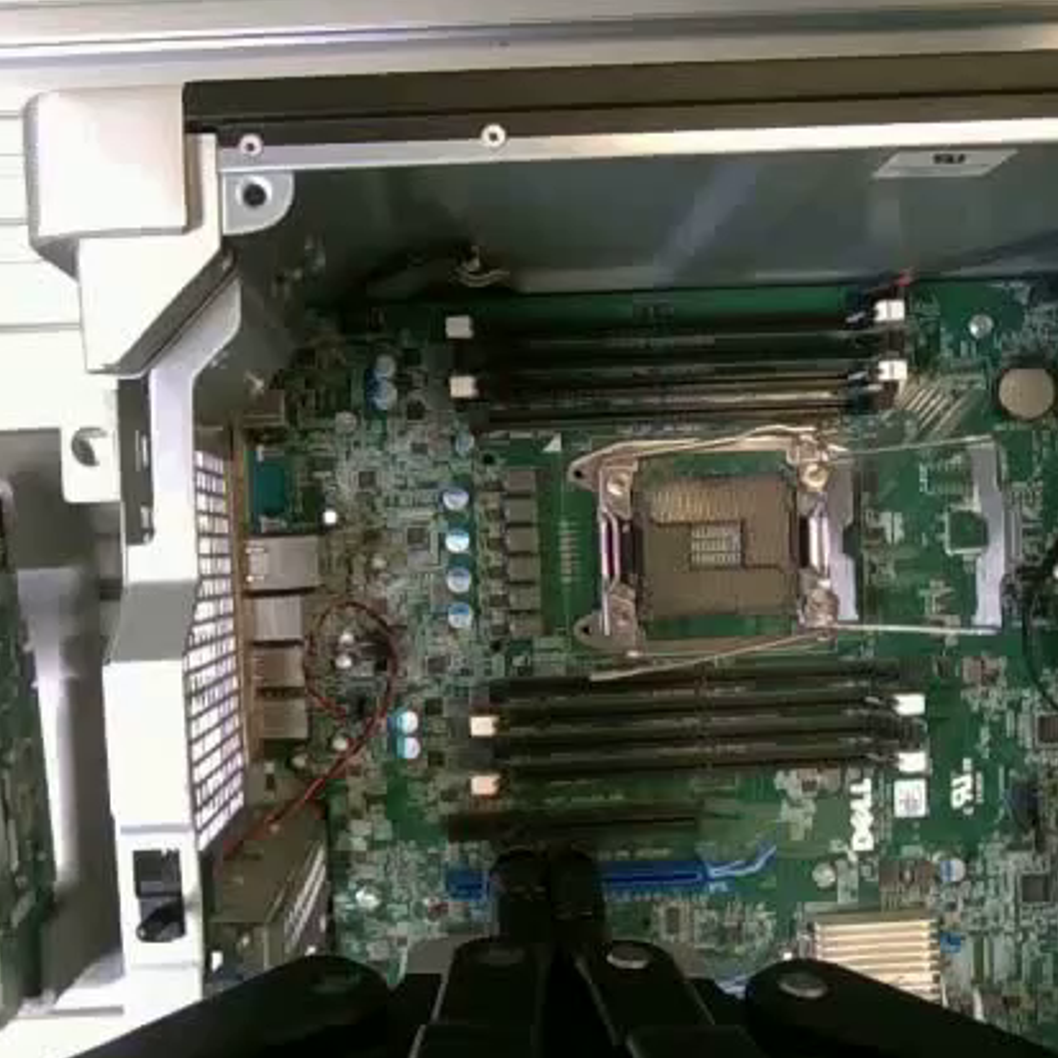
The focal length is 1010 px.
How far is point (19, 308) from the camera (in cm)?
37.3
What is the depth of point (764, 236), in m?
0.292
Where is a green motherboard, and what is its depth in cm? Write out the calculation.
Position in the image: (454, 516)
Edges: (316, 682), (1020, 665)
Apparent span = sqrt((1020 - 316)^2 + (682 - 665)^2) = 704 px
Real span: about 25.2 cm
Distance = focal length * real span / apparent span = 1010 * 25.2 / 704 = 36.2 cm
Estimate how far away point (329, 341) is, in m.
0.357
